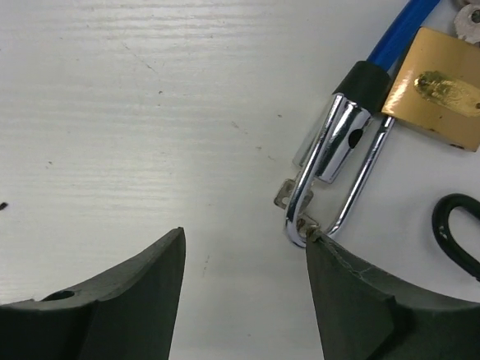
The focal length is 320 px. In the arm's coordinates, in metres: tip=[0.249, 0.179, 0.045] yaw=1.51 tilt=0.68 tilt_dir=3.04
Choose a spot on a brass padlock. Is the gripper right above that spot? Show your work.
Brass padlock: pixel (450, 90)
Where the gripper would land: (244, 214)
Gap right in the picture ≈ 0.102 m
Gap up in the picture ≈ 0.066 m
Picture right, in the arm's axes = (cos(yaw), sin(yaw)) = (cos(1.51), sin(1.51)) = (0.061, 0.998)
Picture up, in the arm's axes = (-sin(yaw), cos(yaw)) = (-0.998, 0.061)
Move = gap right × picture right + gap up × picture up = 0.102 × (0.061, 0.998) + 0.066 × (-0.998, 0.061) = (-0.060, 0.106) m
Goal = tip + move = (0.249, 0.179) + (-0.060, 0.106) = (0.189, 0.285) m
Length of the move = √((-0.060)² + 0.106²) = 0.122 m
Lined up (within 0.02 m)? 0.122 ≥ 0.02, so no
